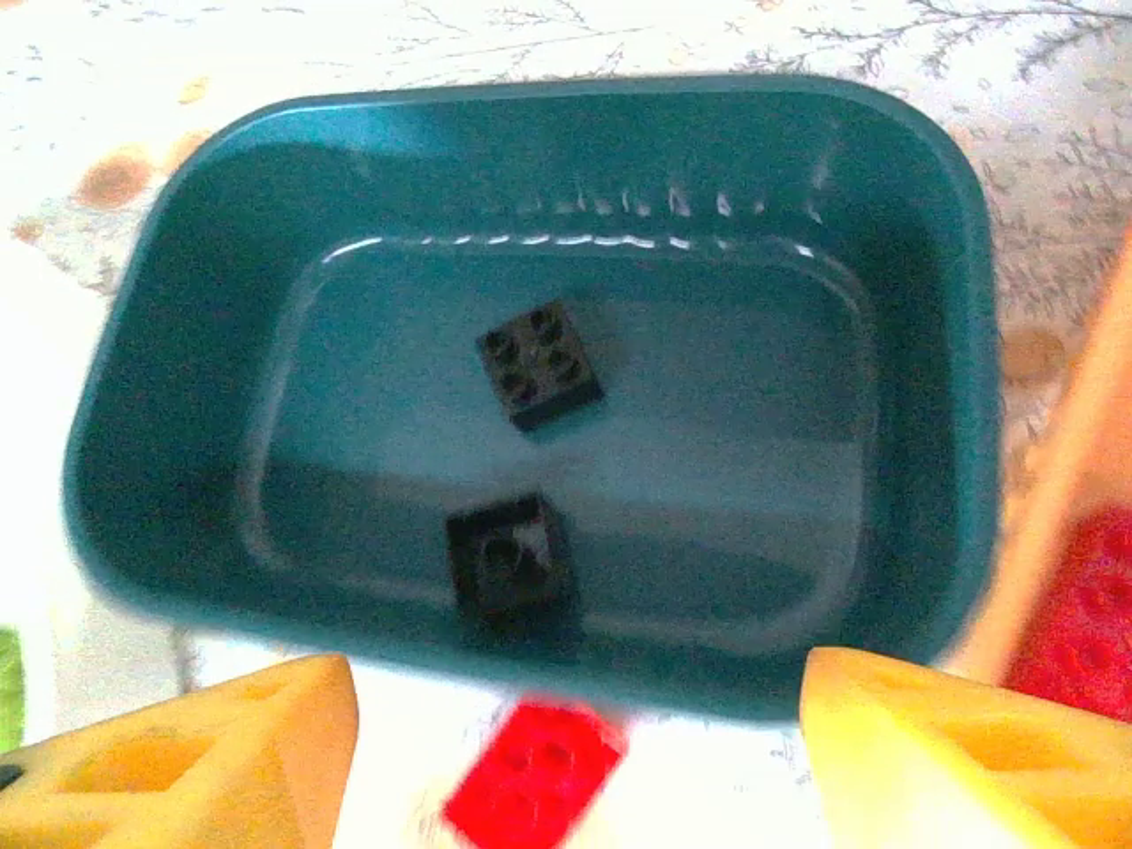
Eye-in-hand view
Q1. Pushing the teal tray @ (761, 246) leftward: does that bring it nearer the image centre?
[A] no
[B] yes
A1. [B]

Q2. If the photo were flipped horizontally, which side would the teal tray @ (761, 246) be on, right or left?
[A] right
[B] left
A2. [B]

